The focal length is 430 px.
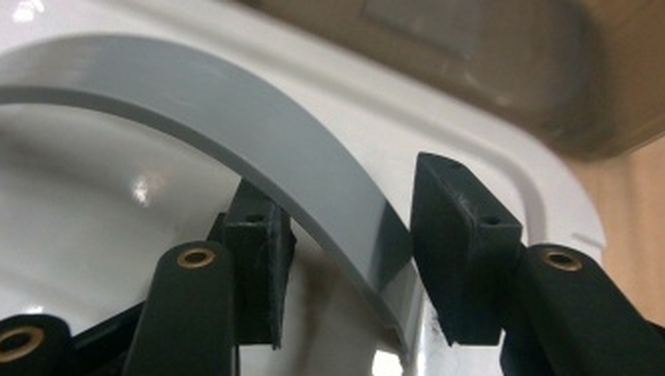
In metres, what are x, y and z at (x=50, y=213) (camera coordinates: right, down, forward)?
(-0.063, 0.006, 0.093)

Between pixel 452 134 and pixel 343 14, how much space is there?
0.070m

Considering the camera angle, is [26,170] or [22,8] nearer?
[26,170]

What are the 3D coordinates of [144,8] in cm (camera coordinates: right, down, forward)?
(-6.9, -6.6, 15.4)

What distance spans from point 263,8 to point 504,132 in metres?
0.107

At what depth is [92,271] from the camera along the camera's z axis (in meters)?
0.091

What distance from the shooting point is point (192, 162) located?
113mm

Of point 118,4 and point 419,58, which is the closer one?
point 118,4

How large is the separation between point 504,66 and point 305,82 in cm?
9.5

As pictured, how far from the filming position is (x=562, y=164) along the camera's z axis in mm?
169

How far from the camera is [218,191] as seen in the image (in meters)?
0.110

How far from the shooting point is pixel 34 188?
94 millimetres

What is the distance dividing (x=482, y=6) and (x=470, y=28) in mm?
21

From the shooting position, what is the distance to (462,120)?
16.7 cm

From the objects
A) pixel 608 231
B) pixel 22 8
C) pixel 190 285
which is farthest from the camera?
pixel 608 231

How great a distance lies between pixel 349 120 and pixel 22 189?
99 mm

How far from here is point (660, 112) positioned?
0.206m

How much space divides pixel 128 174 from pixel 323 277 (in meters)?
0.054

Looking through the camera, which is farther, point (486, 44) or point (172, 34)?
point (486, 44)

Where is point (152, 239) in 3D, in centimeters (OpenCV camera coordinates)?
(-4.1, 1.2, 9.7)

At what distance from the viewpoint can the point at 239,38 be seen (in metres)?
0.159

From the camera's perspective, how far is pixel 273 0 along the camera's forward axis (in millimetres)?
174

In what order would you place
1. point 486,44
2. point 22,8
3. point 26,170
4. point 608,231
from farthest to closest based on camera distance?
point 486,44, point 608,231, point 22,8, point 26,170
